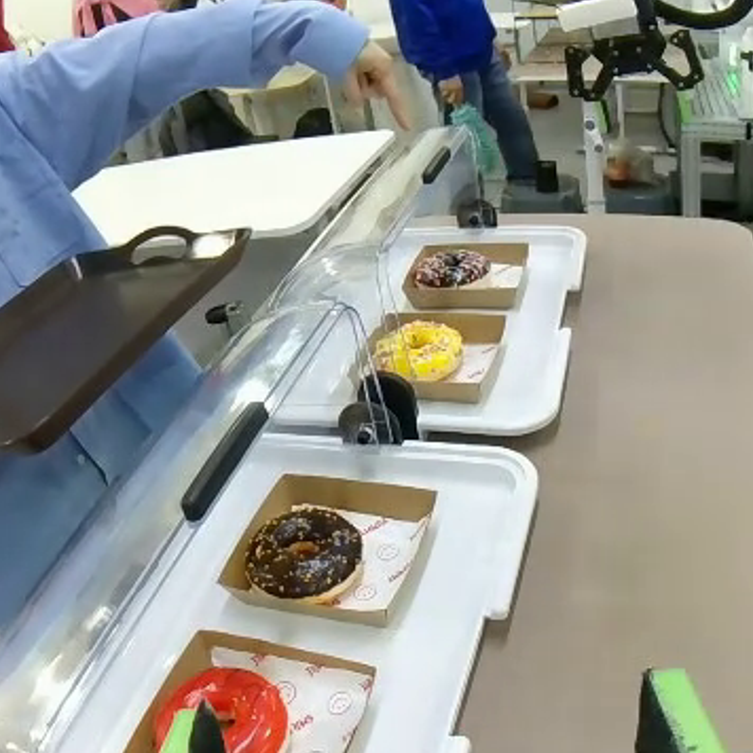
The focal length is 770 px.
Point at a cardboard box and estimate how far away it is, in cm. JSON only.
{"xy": [398, 510], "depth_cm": 63.3}
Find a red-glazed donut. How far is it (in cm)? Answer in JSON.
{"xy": [248, 707], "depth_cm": 48.5}
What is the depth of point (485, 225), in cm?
101.6
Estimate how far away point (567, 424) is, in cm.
70.3
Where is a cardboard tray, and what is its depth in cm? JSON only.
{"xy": [352, 496], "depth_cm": 64.5}
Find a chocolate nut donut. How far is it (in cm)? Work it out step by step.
Position in the image: (305, 555)
Edges: (250, 544), (360, 562)
Size in pixels = sqrt((360 - 250)^2 + (562 - 544)^2) = 111 px
Real size ≈ 8.9 cm
Distance from the camera = focal length * real size / size in pixels = 770 * 8.9 / 111 = 61.7 cm
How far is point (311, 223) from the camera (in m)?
1.268
